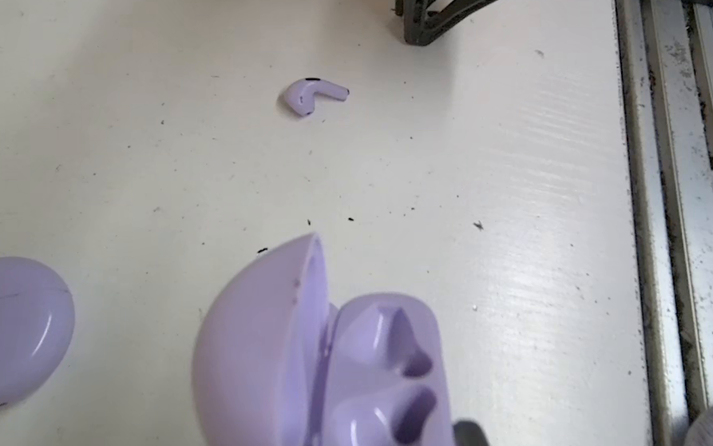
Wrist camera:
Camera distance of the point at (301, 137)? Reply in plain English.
Looks like 264 mm.
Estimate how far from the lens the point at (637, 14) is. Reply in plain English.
About 321 mm.
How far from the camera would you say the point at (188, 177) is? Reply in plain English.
I'd estimate 250 mm.
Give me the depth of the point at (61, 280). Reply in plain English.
Its depth is about 217 mm.
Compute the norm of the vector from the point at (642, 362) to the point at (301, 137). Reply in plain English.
Somewhere around 182 mm.
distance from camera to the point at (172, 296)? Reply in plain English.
The point at (172, 296) sits about 230 mm away.
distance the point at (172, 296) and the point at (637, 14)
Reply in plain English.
They're about 311 mm apart.
